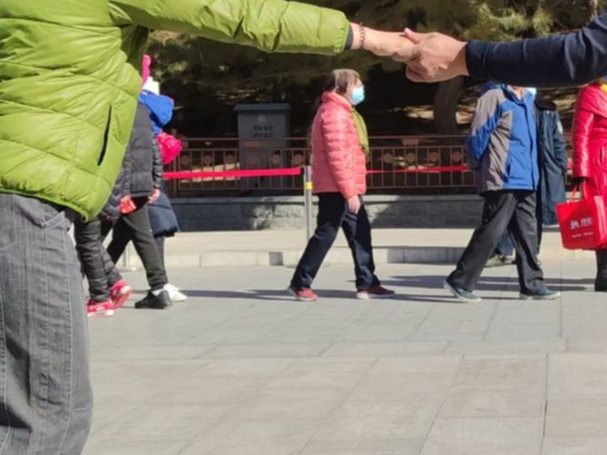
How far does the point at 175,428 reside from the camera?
20.6ft

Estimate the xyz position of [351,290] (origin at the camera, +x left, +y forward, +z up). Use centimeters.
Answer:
(-38, 1189, -49)

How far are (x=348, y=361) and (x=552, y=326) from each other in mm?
1715

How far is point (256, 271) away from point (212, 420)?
7.73 m

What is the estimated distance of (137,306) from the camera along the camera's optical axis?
11.0 metres

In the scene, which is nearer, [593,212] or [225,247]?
[593,212]

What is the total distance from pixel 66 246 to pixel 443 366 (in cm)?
423

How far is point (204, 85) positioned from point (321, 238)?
1095cm

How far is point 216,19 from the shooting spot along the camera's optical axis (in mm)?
3502

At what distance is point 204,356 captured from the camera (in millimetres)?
8283

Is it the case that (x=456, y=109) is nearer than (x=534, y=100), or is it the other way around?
(x=534, y=100)

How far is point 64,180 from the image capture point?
345cm

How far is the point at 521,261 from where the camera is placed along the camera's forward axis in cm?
1070

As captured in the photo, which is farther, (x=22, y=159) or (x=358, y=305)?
(x=358, y=305)

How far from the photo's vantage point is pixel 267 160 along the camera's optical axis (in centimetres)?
2122

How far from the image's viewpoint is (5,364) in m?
3.43

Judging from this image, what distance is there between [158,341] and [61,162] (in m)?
5.67

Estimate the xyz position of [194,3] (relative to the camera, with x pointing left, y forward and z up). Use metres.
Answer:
(0.24, 3.50, 0.51)

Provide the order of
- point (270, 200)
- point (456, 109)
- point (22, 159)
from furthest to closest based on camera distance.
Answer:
point (456, 109)
point (270, 200)
point (22, 159)

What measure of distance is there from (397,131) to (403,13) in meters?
6.86

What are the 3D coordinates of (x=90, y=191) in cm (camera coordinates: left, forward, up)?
(48, 353, 8)

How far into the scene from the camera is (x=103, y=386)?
7.40 m

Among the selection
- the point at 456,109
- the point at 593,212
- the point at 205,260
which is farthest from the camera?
the point at 456,109
